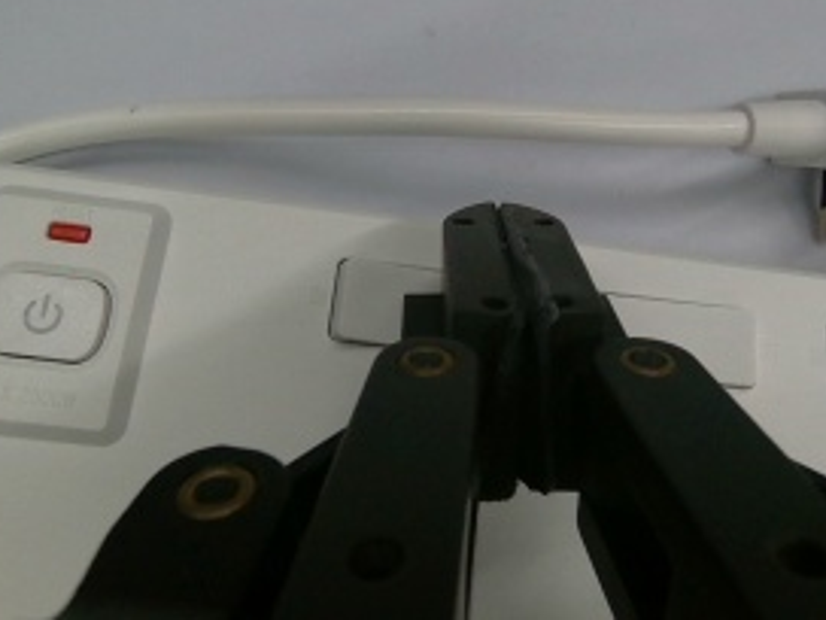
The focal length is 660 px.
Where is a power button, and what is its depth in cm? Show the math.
Pixel: (44, 311)
Edges: (39, 356), (48, 275)
Size in pixels = sqrt((48 - 39)^2 + (356 - 275)^2) = 81 px
True size ≈ 1.3 cm
Depth = focal length * true size / size in pixels = 660 * 1.3 / 81 = 10.6 cm
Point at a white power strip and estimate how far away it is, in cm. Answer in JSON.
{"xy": [195, 305], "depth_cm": 10.7}
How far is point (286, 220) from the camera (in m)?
0.112
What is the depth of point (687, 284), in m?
0.117
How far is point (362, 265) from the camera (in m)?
0.111
